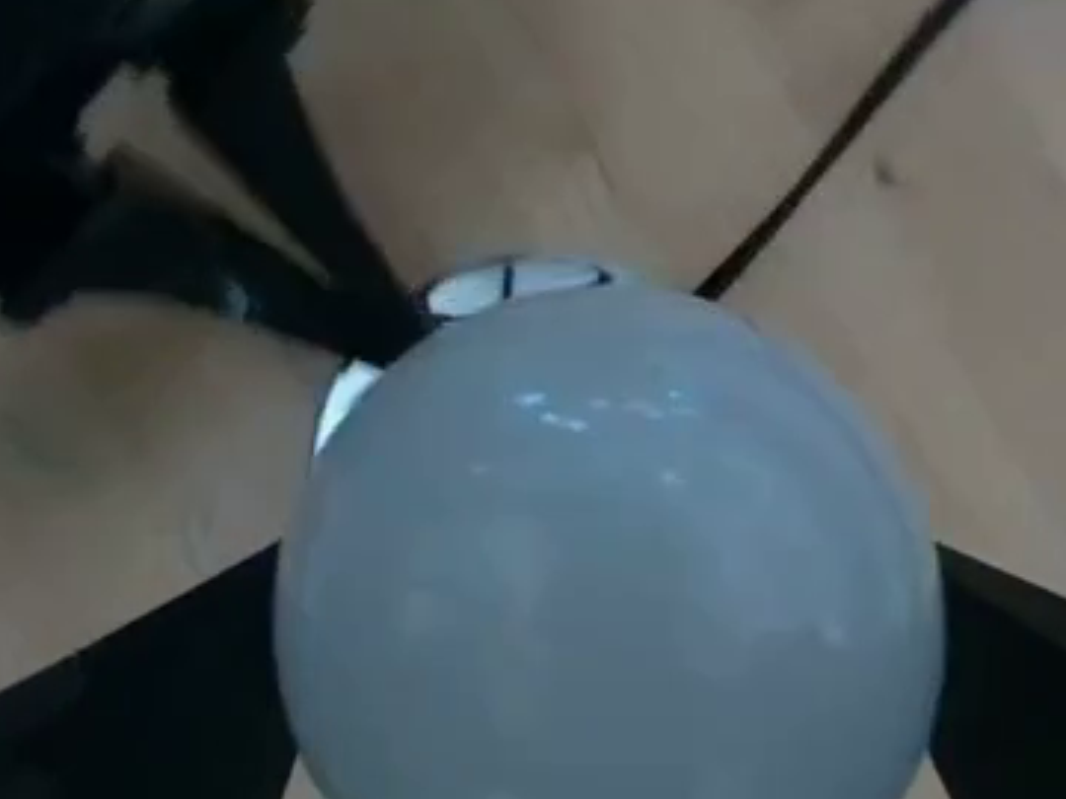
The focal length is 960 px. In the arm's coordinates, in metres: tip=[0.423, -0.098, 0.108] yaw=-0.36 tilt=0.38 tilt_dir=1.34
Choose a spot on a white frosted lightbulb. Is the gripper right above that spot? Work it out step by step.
White frosted lightbulb: at (611, 602)
Going straight down, the gripper lands at: (606, 563)
Error right in the picture ≈ -0.002 m
Error up in the picture ≈ 0.002 m
Picture right, in the arm's axes = (cos(yaw), sin(yaw)) = (cos(-0.36), sin(-0.36)) = (0.936, -0.352)
Picture up, in the arm's axes = (-sin(yaw), cos(yaw)) = (0.352, 0.936)
Move = error right × picture right + error up × picture up = -0.002 × (0.936, -0.352) + 0.002 × (0.352, 0.936) = (-0.001, 0.003) m
New position = tip + move = (0.423, -0.098) + (-0.001, 0.003) = (0.422, -0.095) m
Distance to move = √((-0.001)² + 0.003²) = 0.003 m
Lined up (within 0.02 m)? 0.003 < 0.02, so yes
